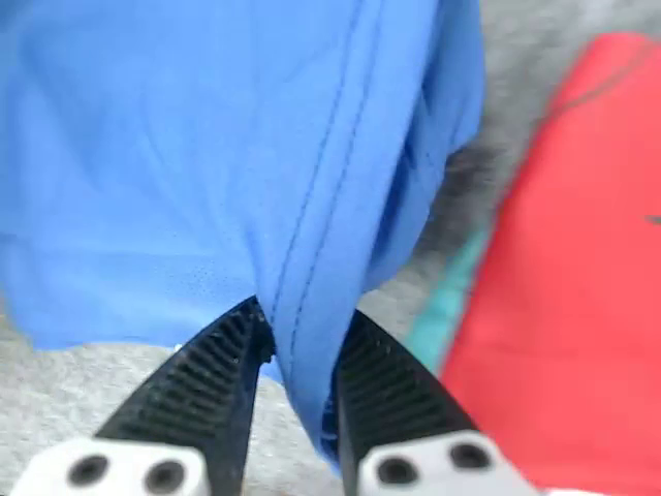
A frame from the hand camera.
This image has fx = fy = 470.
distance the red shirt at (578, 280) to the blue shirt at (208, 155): 12.6 cm
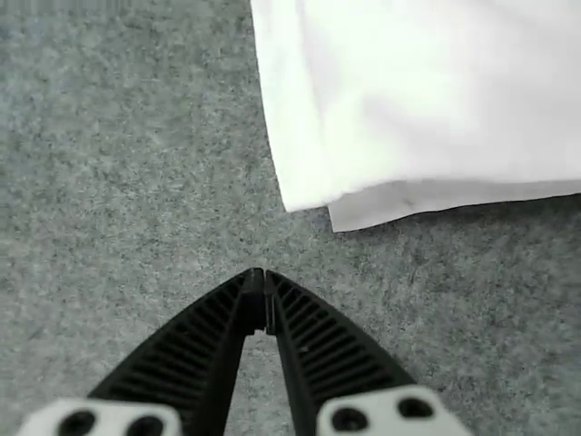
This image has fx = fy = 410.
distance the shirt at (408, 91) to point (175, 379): 11.9 cm
